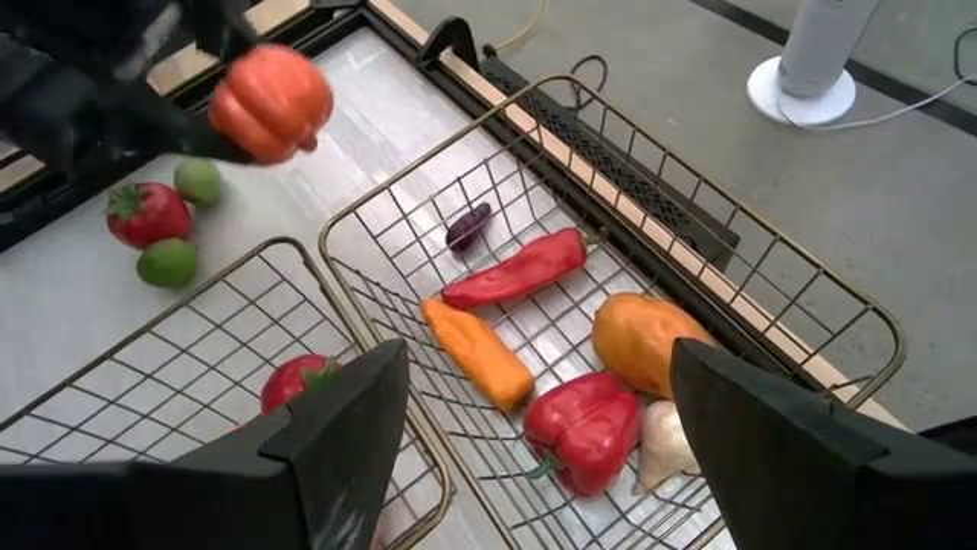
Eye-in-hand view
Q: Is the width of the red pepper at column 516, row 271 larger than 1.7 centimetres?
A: Yes
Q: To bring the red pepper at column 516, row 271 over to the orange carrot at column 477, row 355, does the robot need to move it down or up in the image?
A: down
